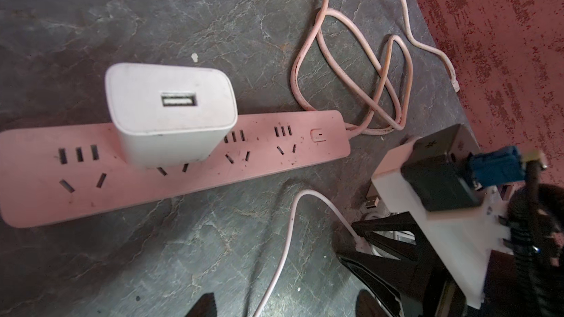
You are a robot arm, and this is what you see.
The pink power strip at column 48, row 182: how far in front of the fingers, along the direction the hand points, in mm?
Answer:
34 millimetres.
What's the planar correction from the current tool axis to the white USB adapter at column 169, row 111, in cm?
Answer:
Left 4.4 centimetres, then up 6.8 centimetres.
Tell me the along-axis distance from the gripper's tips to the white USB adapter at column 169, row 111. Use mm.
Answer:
26 millimetres.
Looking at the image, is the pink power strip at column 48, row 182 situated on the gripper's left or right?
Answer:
Left.
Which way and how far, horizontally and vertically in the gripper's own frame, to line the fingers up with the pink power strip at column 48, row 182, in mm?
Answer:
Left 114 millimetres, then up 34 millimetres.
